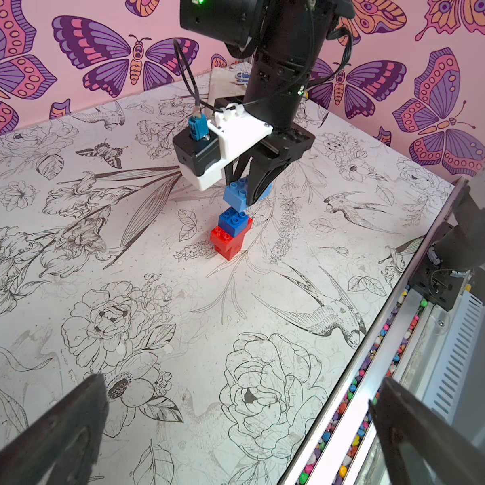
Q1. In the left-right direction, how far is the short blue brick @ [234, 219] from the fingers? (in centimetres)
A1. 1.2 cm left

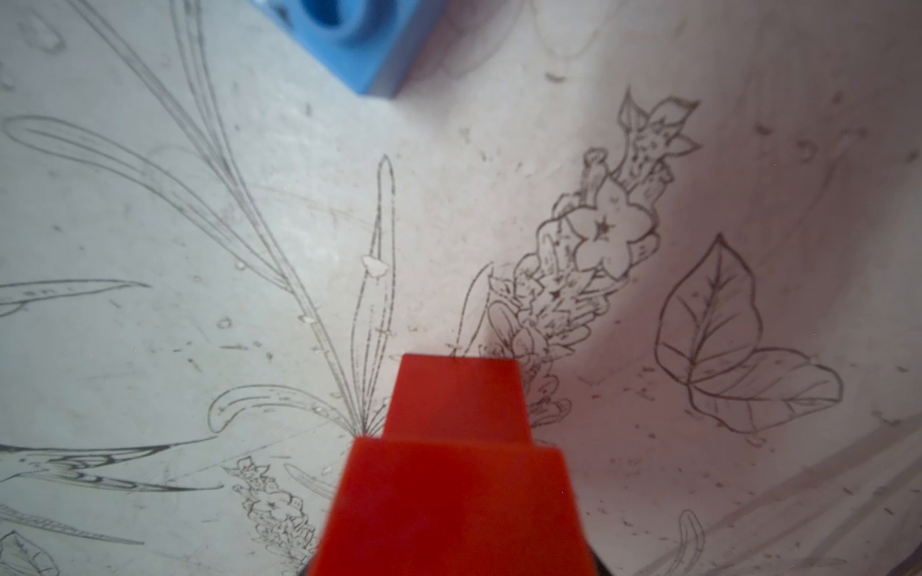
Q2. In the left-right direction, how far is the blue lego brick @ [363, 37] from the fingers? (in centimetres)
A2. 1.3 cm left

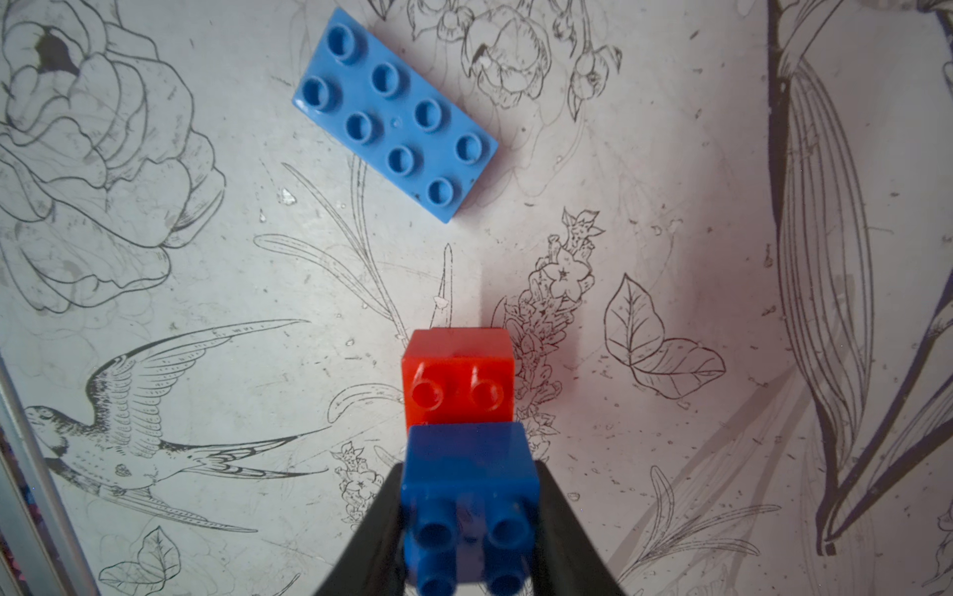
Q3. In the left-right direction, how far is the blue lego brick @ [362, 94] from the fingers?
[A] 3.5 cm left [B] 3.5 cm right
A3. A

